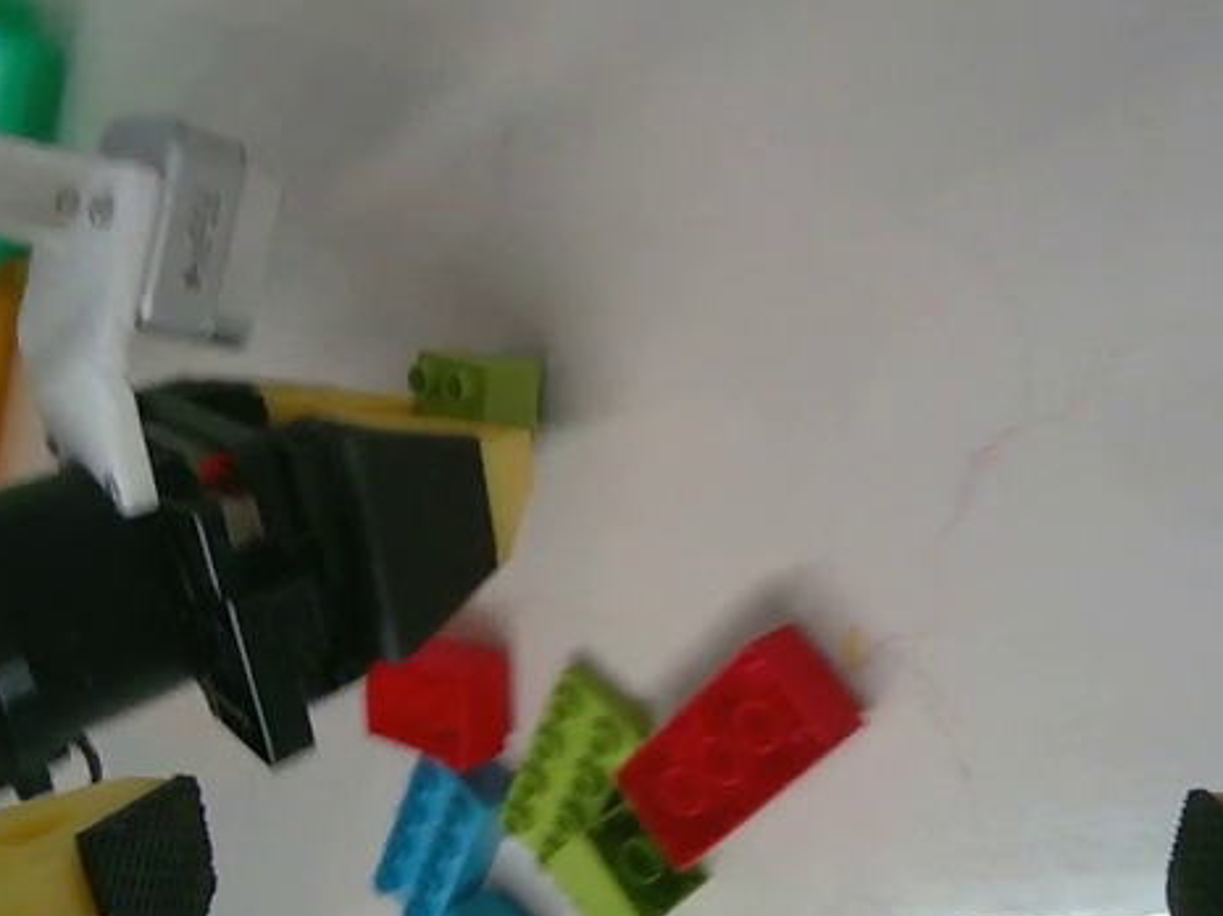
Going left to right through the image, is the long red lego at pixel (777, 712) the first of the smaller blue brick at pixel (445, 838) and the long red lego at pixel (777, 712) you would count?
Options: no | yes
no
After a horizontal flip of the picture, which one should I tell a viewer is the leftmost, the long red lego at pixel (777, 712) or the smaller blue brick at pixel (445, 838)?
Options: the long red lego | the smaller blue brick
the long red lego
